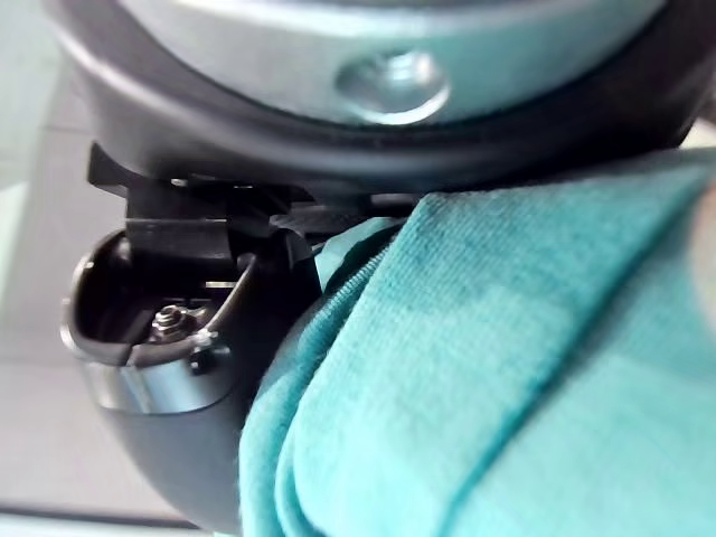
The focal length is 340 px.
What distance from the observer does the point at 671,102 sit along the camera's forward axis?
0.156 feet

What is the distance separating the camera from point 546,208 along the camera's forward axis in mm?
46

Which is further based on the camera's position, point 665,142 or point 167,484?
point 167,484

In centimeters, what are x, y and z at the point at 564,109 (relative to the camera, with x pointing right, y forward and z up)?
(2.9, 4.8, 2.3)

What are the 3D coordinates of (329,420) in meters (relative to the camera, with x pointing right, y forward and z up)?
(-0.006, 0.053, -0.023)

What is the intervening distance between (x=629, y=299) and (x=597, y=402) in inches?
0.52

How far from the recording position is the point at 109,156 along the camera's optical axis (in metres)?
0.061

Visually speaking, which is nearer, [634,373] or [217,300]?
[634,373]

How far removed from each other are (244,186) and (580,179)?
55mm

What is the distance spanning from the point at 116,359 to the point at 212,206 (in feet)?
0.100

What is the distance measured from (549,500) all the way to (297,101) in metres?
0.061

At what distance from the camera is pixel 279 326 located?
6.7cm

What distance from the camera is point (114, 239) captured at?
0.236ft

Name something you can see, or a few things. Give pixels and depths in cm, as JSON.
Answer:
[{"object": "teal cloth", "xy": [503, 368], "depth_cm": 4.4}]

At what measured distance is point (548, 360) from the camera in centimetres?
4.3

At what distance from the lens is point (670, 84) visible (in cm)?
4.6

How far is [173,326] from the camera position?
0.200 ft
